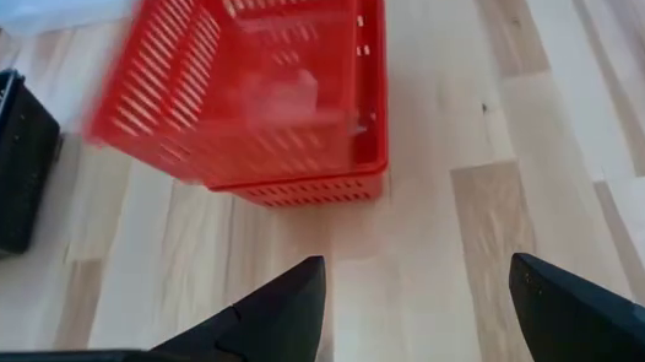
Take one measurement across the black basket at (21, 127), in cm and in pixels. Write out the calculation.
True size: about 14.3 cm
Edge pixels: (21, 76), (21, 252)
Size in the image = 252 - 76 = 176 px
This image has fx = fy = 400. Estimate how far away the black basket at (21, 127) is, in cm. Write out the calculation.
Depth = focal length * true size / size in the image = 400 * 14.3 / 176 = 32.5 cm
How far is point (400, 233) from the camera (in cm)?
27.2
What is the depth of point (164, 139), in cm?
19.9
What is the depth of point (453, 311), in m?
0.244
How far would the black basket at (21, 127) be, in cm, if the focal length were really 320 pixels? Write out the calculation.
Depth = focal length * true size / size in the image = 320 * 14.3 / 176 = 26.0 cm
